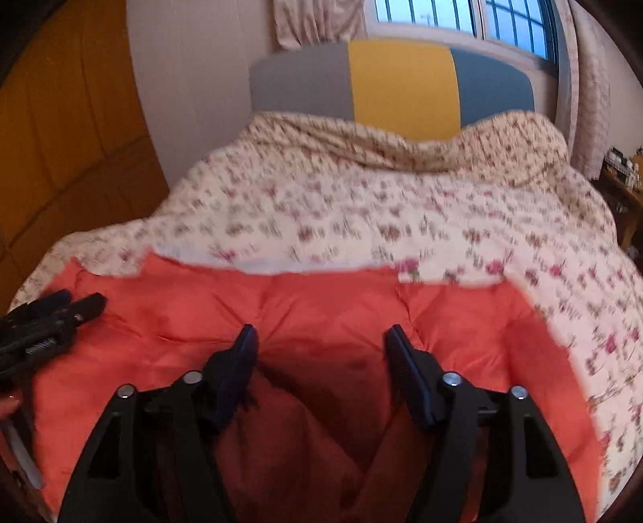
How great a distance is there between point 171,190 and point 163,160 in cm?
24.7

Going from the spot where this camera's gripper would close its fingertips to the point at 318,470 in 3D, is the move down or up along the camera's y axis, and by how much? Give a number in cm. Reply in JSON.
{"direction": "down", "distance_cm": 3.9}

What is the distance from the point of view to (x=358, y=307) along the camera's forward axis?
129 millimetres

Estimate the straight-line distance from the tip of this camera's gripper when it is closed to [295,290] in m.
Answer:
0.031

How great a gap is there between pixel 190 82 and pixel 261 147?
2.705 feet

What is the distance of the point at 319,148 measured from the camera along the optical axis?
0.771 m

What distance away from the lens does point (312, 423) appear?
87 millimetres

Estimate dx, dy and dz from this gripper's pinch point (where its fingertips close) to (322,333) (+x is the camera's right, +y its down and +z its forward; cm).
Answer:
(0.0, -0.7, -1.3)

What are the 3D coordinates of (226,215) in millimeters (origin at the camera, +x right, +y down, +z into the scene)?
(-142, -83, 346)

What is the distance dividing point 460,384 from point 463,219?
0.889 ft

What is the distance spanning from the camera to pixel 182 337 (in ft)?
0.383

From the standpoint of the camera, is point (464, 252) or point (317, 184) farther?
point (317, 184)

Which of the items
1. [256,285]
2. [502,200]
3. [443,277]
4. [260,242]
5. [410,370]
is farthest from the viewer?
[502,200]

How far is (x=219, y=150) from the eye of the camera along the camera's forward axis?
26.95 inches

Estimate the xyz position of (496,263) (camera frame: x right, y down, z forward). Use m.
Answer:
(0.187, -0.007, 0.217)

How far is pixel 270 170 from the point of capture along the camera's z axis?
0.641m

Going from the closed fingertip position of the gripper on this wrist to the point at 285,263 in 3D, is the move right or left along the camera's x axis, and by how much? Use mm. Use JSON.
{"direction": "left", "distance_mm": 37}

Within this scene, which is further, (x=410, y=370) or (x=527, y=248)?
(x=527, y=248)

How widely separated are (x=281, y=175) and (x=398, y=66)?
1.904 ft

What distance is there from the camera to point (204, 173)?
57.0 centimetres

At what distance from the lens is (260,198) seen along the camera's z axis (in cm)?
49.8

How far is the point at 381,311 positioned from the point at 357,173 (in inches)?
18.39

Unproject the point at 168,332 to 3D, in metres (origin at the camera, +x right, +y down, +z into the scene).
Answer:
(-0.084, 0.034, 0.117)

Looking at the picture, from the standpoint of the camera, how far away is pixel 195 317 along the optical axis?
12.3cm

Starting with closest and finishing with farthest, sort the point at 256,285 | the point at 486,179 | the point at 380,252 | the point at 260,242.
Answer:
the point at 256,285 → the point at 380,252 → the point at 260,242 → the point at 486,179

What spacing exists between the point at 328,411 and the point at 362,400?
0.015 meters

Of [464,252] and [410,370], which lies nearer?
[410,370]
